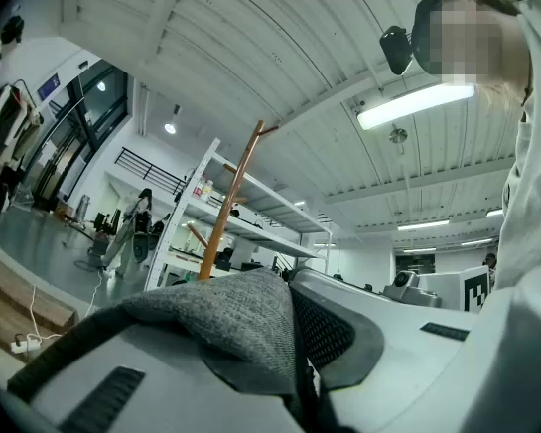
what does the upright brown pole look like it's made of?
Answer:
Wood
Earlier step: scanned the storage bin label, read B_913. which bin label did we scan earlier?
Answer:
B_913
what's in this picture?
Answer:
A tilted wide-angle view of a workshop-like room with white shelving, a brown wooden pole, and grey cloth draped close to the camera.
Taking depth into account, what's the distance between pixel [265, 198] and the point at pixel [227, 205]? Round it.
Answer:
4 feet.
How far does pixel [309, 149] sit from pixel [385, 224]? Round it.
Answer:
11 feet.
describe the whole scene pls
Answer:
The camera looks up across a bright indoor space with a white ribbed ceiling and strip lights. Grey fabric and pale equipment fill the foreground, with a brown pole and a white shelving unit behind them. A person stands at the right edge, clothes hang at the far left, and there are glass doors on the left.
